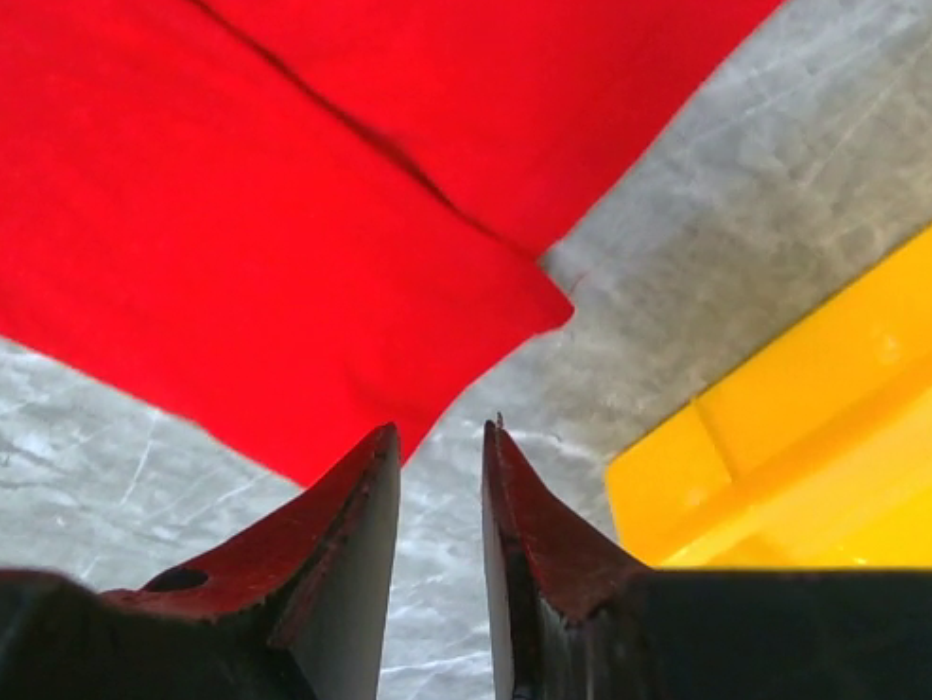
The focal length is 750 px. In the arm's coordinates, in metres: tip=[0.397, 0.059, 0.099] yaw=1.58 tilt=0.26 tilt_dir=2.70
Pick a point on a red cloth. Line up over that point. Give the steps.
Red cloth: pixel (91, 165)
Going straight down, the gripper lands at: (416, 248)
Gap right in the picture ≈ -0.083 m
Gap up in the picture ≈ 0.030 m
Picture right, in the arm's axes = (cos(yaw), sin(yaw)) = (cos(1.58), sin(1.58)) = (-0.009, 1.000)
Picture up, in the arm's axes = (-sin(yaw), cos(yaw)) = (-1.000, -0.009)
Move = gap right × picture right + gap up × picture up = -0.083 × (-0.009, 1.000) + 0.030 × (-1.000, -0.009) = (-0.029, -0.083) m
Goal = tip + move = (0.397, 0.059) + (-0.029, -0.083) = (0.368, -0.024) m
Distance to move = √((-0.029)² + (-0.083)²) = 0.088 m
Lined up before moving (within 0.02 m)? 0.088 ≥ 0.02, so no
